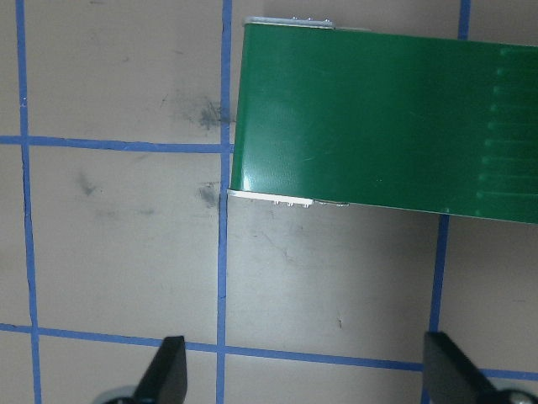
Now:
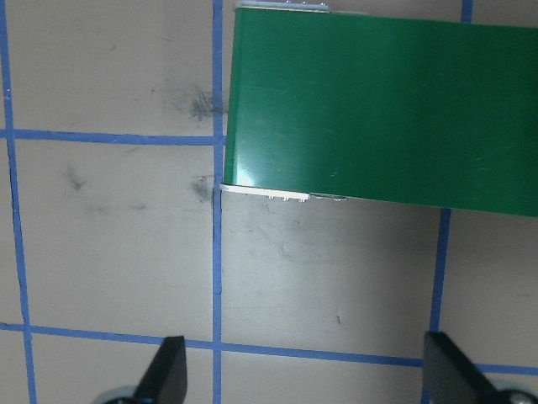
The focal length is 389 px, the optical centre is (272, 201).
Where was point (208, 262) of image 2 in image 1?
[213, 266]
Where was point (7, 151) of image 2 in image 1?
[22, 157]
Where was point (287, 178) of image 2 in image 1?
[292, 183]
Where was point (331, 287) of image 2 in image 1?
[333, 291]
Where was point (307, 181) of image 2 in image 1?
[311, 187]
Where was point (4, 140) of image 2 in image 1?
[19, 146]
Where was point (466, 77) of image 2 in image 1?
[463, 89]
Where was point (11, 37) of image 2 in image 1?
[28, 48]
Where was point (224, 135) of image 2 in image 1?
[231, 144]
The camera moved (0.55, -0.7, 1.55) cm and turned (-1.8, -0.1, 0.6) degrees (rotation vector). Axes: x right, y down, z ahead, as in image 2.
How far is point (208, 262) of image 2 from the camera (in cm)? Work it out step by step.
Same point in image 1: (213, 266)
Lens distortion: small
Corrected for the turn = (213, 266) rotated by (1.8, 0.1, -0.6) degrees = (215, 254)
Disparity in y = 254 - 262 = -8 px, too small to triangulate
Depth ~ 44.0 cm
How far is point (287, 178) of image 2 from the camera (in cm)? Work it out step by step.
Same point in image 1: (292, 183)
Lens distortion: small
Corrected for the turn = (292, 183) rotated by (1.8, 0.1, -0.6) degrees = (292, 171)
Disparity in y = 171 - 178 = -7 px, too small to triangulate
Depth ~ 34.1 cm
